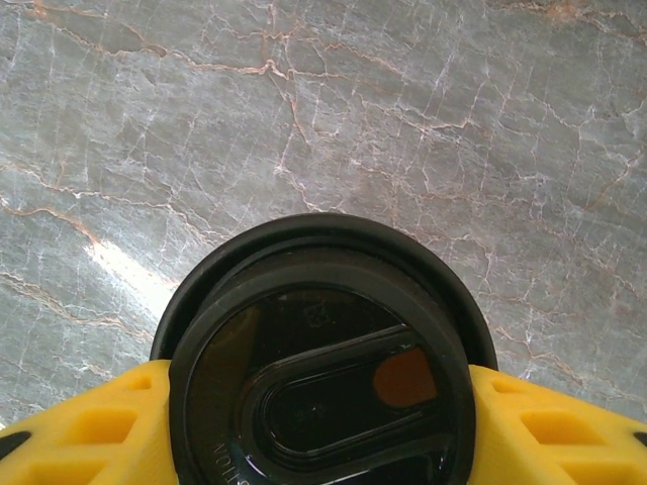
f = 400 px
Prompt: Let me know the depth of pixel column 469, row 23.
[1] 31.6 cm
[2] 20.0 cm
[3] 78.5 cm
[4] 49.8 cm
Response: 2

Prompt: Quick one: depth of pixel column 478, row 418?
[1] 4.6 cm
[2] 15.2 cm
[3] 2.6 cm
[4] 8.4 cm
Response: 4

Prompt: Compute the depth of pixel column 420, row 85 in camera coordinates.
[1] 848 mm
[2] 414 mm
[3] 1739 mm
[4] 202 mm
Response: 4

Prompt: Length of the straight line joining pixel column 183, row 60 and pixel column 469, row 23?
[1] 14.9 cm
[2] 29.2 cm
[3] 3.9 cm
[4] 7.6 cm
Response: 1

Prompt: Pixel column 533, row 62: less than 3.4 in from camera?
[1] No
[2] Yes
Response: 1

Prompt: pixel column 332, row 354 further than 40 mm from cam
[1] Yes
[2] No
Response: 1

